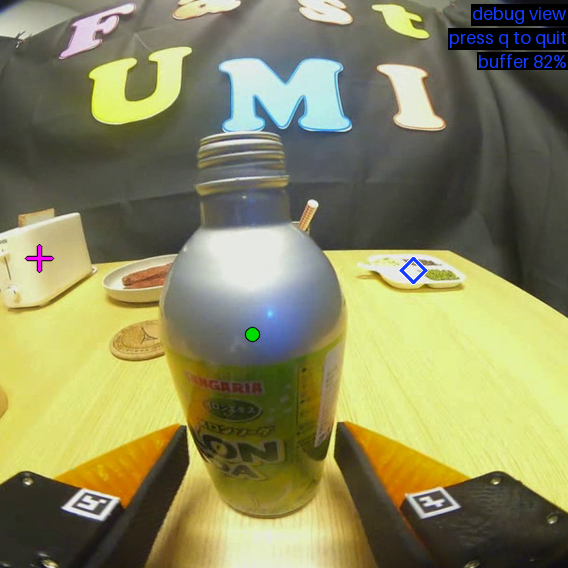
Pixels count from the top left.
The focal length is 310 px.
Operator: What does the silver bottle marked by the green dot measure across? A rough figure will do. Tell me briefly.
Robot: roughly 0.06 metres
